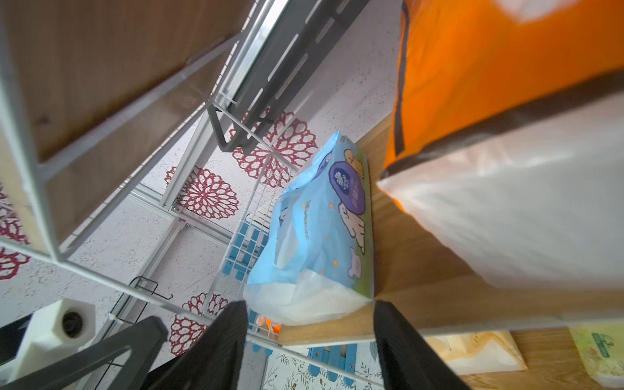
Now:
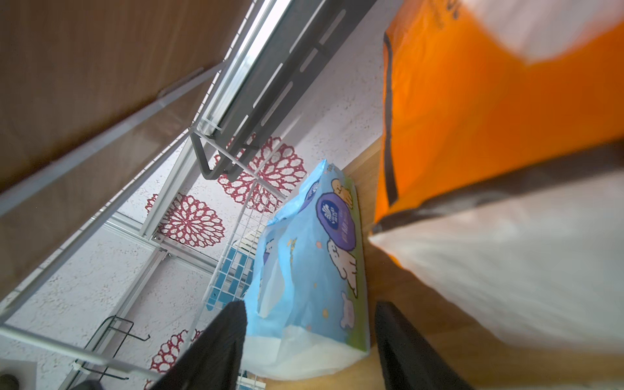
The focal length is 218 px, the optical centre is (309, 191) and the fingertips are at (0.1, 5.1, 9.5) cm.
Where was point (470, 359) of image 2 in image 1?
[463, 301]
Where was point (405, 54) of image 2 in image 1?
[421, 20]
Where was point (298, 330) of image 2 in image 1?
[311, 273]
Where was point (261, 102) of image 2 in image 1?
[276, 75]
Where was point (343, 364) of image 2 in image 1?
[349, 310]
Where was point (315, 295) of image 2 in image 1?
[327, 246]
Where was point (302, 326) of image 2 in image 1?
[315, 270]
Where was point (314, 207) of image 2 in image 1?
[327, 174]
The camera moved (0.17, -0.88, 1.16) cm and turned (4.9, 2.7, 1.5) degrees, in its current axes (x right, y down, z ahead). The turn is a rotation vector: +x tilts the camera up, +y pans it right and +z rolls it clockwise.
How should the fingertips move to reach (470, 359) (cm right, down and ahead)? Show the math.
In image 1: (463, 301)
Lens distortion: small
With the camera's turn undone = (463, 301) rotated by (-4.9, -2.7, -1.5) degrees = (458, 317)
Parallax in y = 317 - 359 = -42 px
Pixels from centre = 317 - 191 = 126 px
Depth = (focal length · move down - pixels from centre · move ahead) / parallax = (218 · (-0.88) - 126 · 1.16) / (-42) = (-191.84 - 146.16) / (-42) = -338 / (-42) = 8.0 cm
Right of the camera ≈ 6.0 cm
Down from the camera ≈ 5.8 cm
Offset = (right, down, depth) - fingertips = (6.0, 5.8, 8.0) - (0.1, 5.1, 9.5) = (5.9, 0.7, -1.5) cm
Would closing now pinch that exact spot? no
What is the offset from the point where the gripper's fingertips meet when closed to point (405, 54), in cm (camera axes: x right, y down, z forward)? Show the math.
In image 1: (421, 20)
Lens distortion: small
With the camera's turn undone = (421, 20) rotated by (-4.9, -2.7, -1.5) degrees = (398, 49)
Parallax in x = 398 - 405 = -7 px, too small to triangulate
Depth ≈ 9.9 cm
Right of the camera ≈ 4.3 cm
Down from the camera ≈ -5.8 cm
Offset = (right, down, depth) - fingertips = (4.3, -5.8, 9.9) - (0.1, 5.1, 9.5) = (4.2, -10.9, 0.4) cm
Would closing now pinch that exact spot? no
